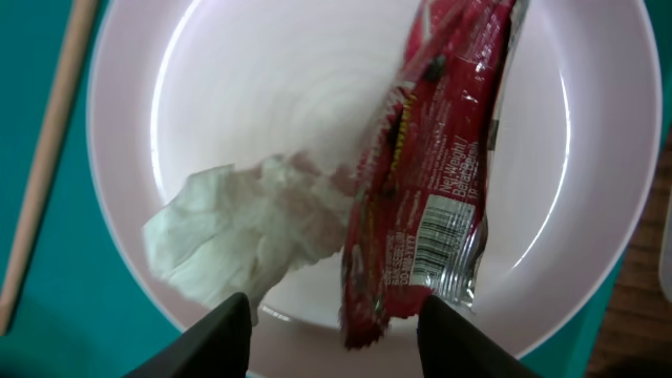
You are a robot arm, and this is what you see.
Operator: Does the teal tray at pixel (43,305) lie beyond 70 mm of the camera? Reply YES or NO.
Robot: YES
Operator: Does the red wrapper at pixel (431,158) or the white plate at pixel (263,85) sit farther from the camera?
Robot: the white plate
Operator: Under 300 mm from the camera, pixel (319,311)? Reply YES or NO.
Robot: YES
